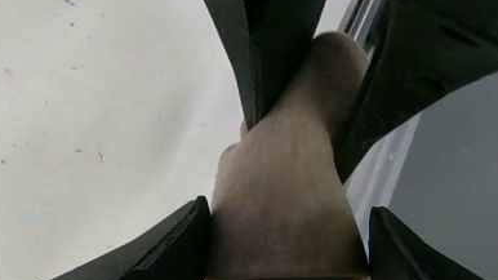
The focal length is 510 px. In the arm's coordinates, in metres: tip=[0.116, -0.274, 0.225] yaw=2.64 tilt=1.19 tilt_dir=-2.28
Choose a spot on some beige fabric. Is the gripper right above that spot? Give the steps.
Beige fabric: pixel (283, 226)
Spot straight below the gripper: (289, 215)
Offset right in the picture ~ -0.008 m
Offset up in the picture ~ -0.006 m
Picture right, in the arm's axes = (cos(yaw), sin(yaw)) = (cos(2.64), sin(2.64)) = (-0.877, 0.481)
Picture up, in the arm's axes = (-sin(yaw), cos(yaw)) = (-0.481, -0.877)
Move = offset right * picture right + offset up * picture up = -0.008 * (-0.877, 0.481) + (-0.006) * (-0.481, -0.877) = (0.010, 0.001) m
Goal = tip + move = (0.116, -0.274) + (0.010, 0.001) = (0.126, -0.273) m
Distance to move = sqrt(0.010**2 + 0.001**2) = 0.010 m
Lined up (within 0.02 m)? 0.010 < 0.02, so yes
